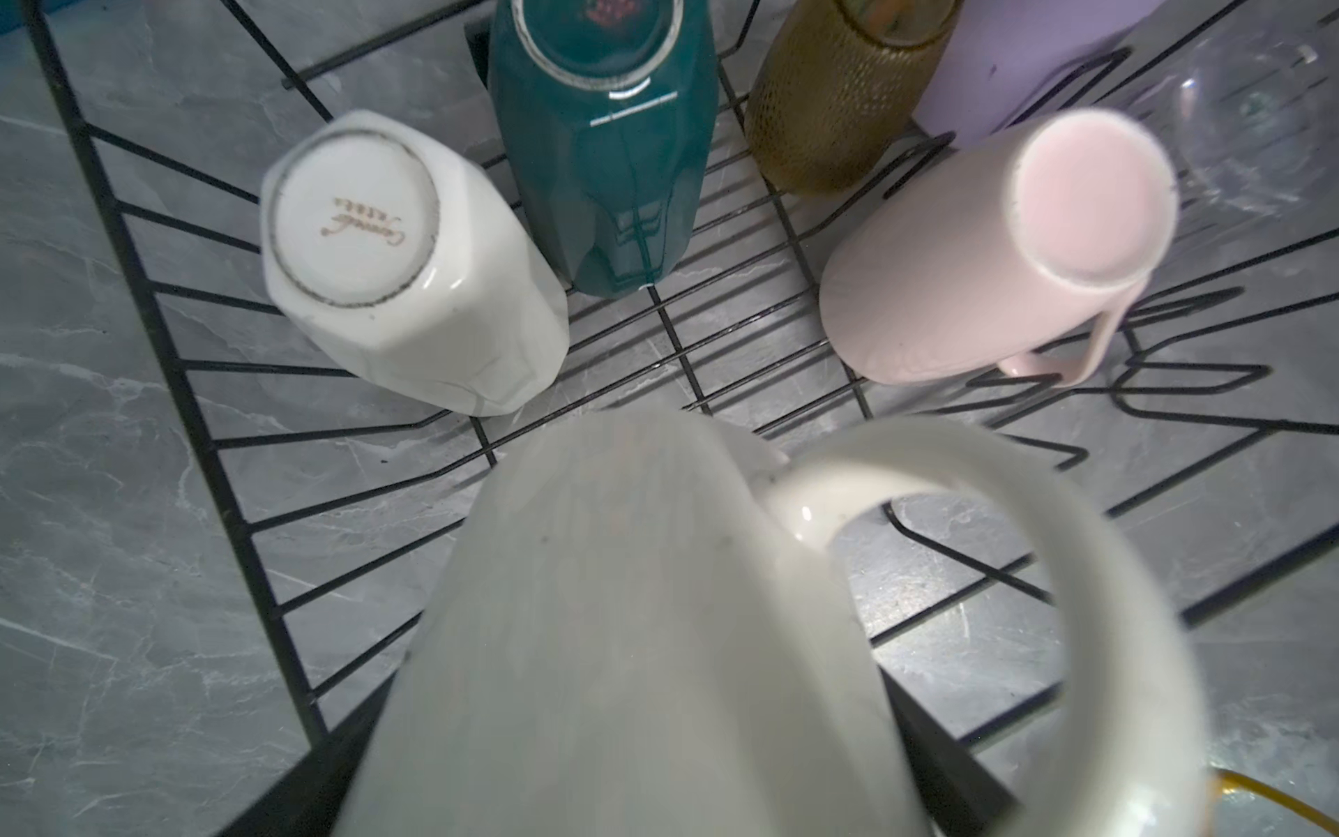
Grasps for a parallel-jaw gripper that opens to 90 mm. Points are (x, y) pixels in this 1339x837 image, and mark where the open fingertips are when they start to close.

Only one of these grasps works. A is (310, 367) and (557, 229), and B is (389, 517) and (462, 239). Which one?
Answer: A

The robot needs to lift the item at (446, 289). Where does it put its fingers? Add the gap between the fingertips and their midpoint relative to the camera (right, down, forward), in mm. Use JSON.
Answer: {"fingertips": [[336, 399], [513, 173]], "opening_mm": 90, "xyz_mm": [-71, -43, 153]}

